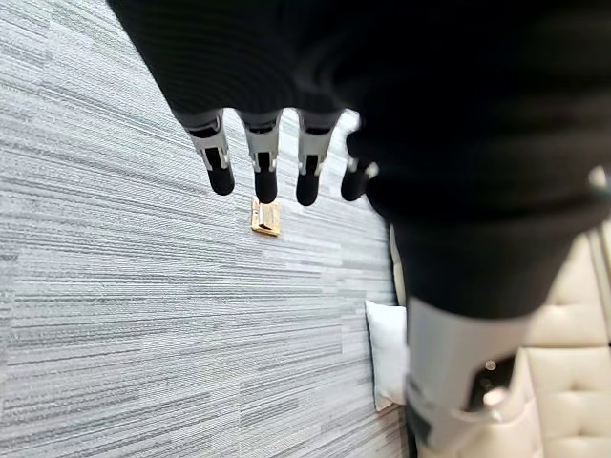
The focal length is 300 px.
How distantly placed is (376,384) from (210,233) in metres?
0.84

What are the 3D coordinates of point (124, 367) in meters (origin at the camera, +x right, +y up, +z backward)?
(-0.367, -0.238, -0.590)

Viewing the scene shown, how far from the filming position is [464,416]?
7.0cm

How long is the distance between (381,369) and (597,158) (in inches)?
47.66

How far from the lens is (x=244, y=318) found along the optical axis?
80.7 cm

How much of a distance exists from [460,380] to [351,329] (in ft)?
3.65

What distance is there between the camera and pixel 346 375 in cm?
106.7

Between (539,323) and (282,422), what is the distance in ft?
4.45

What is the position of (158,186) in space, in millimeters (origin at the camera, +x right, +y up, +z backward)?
(-355, 139, -697)

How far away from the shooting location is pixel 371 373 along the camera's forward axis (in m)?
1.18

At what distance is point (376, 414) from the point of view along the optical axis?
115.9cm

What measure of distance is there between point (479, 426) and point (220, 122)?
12.8 cm

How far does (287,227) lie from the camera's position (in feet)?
3.19

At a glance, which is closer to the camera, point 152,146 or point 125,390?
point 125,390

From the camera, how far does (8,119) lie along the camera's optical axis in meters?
0.52

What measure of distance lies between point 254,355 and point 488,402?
0.81 meters

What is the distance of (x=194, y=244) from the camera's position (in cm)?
73.6

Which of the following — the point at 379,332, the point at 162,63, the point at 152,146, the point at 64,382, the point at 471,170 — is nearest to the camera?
the point at 471,170

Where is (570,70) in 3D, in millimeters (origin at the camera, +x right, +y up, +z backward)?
(34, 23, -39)

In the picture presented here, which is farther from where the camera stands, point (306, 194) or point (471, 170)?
point (306, 194)

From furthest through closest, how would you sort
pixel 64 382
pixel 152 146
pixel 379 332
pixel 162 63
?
pixel 379 332 > pixel 152 146 > pixel 64 382 > pixel 162 63

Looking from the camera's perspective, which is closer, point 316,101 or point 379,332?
point 316,101

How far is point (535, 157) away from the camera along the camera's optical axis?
44 millimetres
